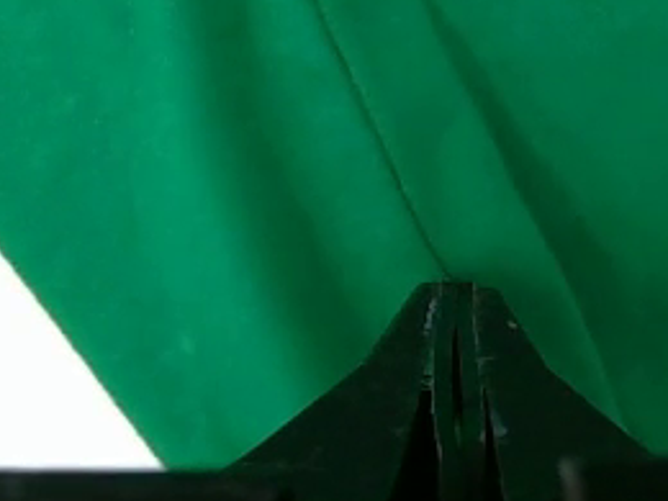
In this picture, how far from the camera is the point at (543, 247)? 5.8 inches.
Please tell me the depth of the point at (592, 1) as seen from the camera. 5.4 inches.
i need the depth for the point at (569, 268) 5.9 inches.
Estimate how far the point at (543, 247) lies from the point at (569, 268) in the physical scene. 0.2 inches.
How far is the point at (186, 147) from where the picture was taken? 6.0 inches.
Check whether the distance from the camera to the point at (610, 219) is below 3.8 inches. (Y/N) N.
